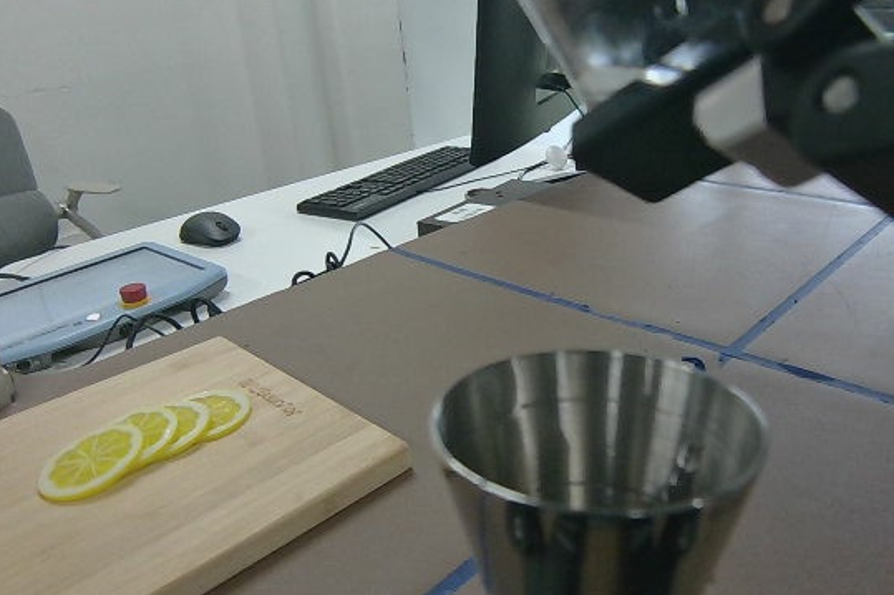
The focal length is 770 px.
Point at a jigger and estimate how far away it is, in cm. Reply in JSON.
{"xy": [596, 496], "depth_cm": 23.6}
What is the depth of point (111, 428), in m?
0.470
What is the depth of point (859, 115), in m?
0.119
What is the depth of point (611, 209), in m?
0.914
